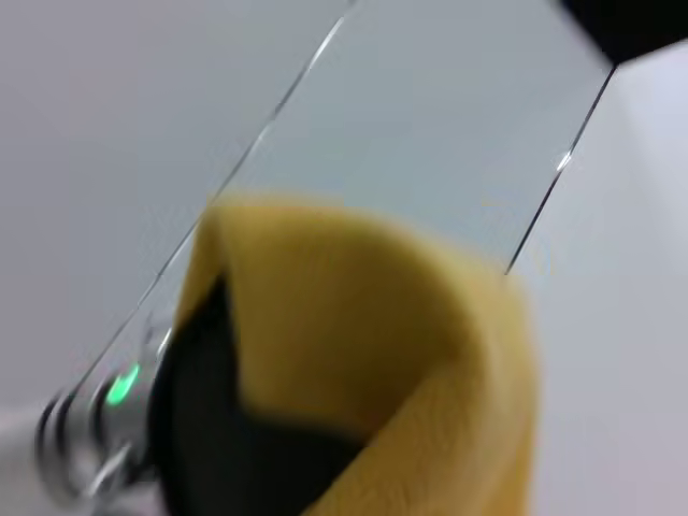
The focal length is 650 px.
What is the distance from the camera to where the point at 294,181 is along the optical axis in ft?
2.643

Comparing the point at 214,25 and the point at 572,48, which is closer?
the point at 214,25

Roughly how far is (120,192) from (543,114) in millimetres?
609

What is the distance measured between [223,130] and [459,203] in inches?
13.59

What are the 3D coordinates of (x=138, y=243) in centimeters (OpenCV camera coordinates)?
(-23.6, -1.8, 72.3)

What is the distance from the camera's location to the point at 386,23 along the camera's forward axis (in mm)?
860

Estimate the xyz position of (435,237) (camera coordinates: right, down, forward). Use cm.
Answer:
(11.7, -3.1, 89.8)

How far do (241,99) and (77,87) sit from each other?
0.582 ft

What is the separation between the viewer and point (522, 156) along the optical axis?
3.134 ft

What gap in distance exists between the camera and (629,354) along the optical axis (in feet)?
2.350

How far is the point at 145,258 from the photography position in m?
0.726

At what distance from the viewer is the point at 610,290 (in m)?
0.785

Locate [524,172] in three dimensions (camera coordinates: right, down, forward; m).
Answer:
(0.253, -0.128, 0.957)

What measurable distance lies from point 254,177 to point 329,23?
223mm

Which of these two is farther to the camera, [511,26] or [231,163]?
[511,26]

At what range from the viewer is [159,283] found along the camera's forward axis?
73.4 centimetres

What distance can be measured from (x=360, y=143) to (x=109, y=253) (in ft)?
1.111

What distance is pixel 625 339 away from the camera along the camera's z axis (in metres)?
0.732

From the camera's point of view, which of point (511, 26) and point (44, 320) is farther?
point (511, 26)

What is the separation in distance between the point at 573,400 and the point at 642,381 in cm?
8.0

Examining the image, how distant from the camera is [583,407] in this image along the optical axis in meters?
0.721
